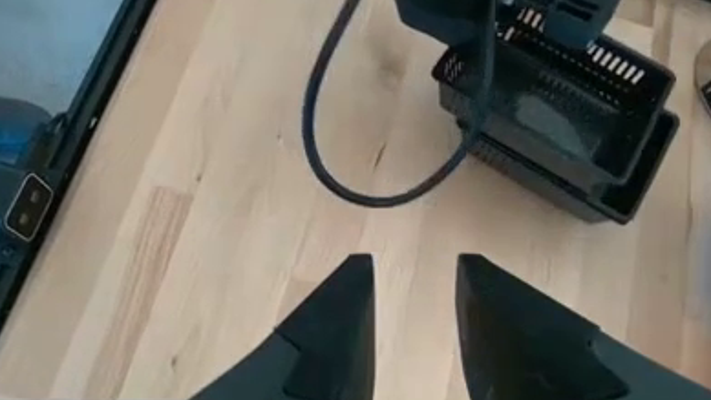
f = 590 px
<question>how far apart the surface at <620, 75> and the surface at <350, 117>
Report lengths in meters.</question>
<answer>about 0.228 m</answer>
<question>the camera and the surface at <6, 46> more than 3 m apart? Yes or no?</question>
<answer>no</answer>
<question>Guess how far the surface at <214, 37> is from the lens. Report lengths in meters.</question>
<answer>about 0.539 m</answer>
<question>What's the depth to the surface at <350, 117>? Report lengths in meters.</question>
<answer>about 0.531 m</answer>
